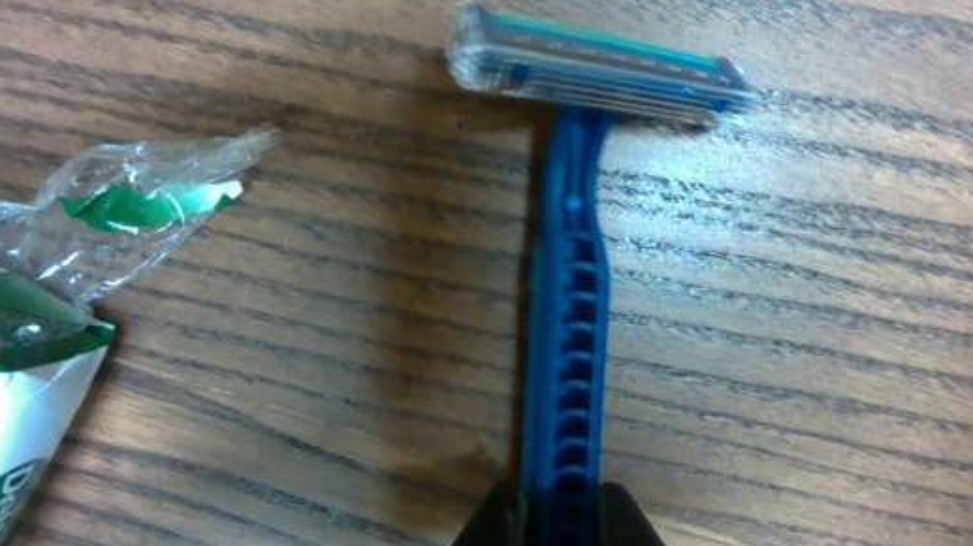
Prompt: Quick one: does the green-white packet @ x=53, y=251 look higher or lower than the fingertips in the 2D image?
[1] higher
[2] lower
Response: [1] higher

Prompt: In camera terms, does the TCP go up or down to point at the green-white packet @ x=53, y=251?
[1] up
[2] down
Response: [1] up

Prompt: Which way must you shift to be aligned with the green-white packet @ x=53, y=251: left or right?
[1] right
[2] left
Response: [2] left

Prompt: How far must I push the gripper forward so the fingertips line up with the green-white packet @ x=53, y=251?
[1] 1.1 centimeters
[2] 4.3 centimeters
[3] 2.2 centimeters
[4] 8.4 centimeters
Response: [1] 1.1 centimeters

